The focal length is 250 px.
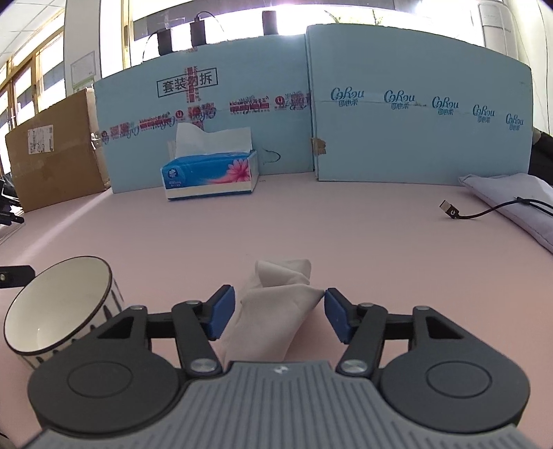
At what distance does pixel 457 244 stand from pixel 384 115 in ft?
0.813

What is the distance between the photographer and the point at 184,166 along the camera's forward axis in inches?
15.82

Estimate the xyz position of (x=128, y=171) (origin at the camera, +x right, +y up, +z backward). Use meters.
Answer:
(-0.349, 0.133, -0.513)

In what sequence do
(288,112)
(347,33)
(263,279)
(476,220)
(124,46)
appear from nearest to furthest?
(263,279), (476,220), (347,33), (288,112), (124,46)

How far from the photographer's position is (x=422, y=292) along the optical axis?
0.621 feet

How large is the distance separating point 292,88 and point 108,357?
0.491m

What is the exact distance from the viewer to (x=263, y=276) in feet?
0.541

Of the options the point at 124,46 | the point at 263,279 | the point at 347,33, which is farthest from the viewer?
the point at 124,46

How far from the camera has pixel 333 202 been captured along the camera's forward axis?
1.210ft

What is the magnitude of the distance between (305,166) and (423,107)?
260mm

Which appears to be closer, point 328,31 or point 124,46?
point 328,31

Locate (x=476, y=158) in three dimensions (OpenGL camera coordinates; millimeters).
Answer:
(376, 133, -367)

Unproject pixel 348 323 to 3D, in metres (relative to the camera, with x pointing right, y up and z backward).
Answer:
(0.028, -0.038, -0.094)

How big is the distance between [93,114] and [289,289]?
2.248 feet

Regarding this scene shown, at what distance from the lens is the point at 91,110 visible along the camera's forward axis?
480 mm

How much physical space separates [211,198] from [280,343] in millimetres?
336

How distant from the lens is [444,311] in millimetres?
166

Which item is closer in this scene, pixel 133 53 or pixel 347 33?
pixel 347 33

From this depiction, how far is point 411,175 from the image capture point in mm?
413

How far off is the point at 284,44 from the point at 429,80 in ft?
0.893

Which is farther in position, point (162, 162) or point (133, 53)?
point (133, 53)

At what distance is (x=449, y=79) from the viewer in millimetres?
316

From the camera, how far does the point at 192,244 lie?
29.5 cm
